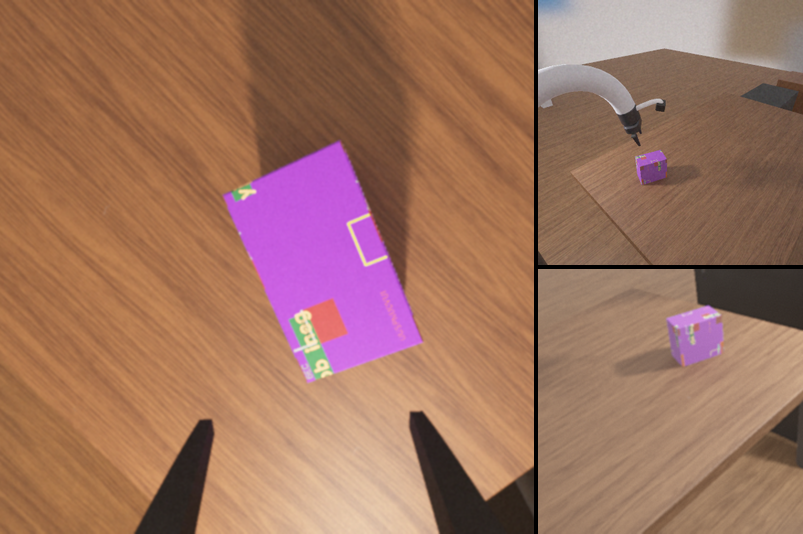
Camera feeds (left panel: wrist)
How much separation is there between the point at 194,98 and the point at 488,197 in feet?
0.658

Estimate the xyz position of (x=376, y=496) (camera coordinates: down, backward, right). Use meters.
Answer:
(0.170, -0.320, 0.081)

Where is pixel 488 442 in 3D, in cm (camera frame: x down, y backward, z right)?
(12.2, -29.5, 15.4)

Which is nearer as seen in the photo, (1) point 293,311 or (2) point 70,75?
(1) point 293,311

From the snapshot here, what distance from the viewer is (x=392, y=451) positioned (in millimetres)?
311

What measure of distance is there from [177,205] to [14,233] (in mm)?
130

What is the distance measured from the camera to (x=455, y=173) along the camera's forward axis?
26.8 cm

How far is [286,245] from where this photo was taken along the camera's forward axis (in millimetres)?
207

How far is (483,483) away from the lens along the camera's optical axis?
301 mm

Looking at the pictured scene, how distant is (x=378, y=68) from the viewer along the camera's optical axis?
0.266 metres

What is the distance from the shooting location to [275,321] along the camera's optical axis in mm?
311

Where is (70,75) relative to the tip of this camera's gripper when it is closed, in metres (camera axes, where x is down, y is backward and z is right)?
(-0.177, -0.178, -0.146)

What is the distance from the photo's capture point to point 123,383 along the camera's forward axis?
13.62 inches

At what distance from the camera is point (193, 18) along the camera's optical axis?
0.284 meters

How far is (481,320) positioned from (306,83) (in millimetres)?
192

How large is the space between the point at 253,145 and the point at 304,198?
10.6 centimetres

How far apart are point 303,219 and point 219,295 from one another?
132 millimetres

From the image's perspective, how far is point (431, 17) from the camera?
0.836 feet

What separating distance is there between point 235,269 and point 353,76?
0.148 metres

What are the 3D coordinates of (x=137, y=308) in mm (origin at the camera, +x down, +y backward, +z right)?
(31, -331, -95)

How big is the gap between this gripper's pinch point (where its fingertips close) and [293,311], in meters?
0.085
